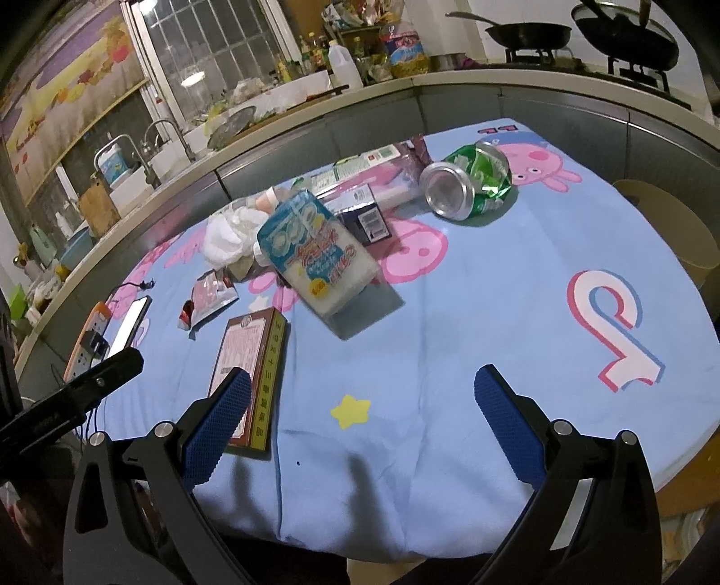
**If I'm looking through this camera, how far away is the point at [542, 371]?
(1) 4.0in
(2) 6.3in**
2

**what is distance of the point at [184, 214] to the camera
(1) 47.7in
(2) 28.9in**
2

**How far is the point at [166, 405] from where the picture was taken?
(1) 9.6in
(2) 20.6in
(3) 4.5in
(4) 44.2in**
1

**Between the point at [401, 515] and the point at [515, 200], which is further from where the shot was taken?
(1) the point at [401, 515]
(2) the point at [515, 200]**
2

**Compute the depth of the point at [195, 321] in camera coordinates.
(1) 26.0in
(2) 11.9in**
2

**What's the camera depth reading for the point at [204, 367]?
(1) 6.6in
(2) 10.4in**
2

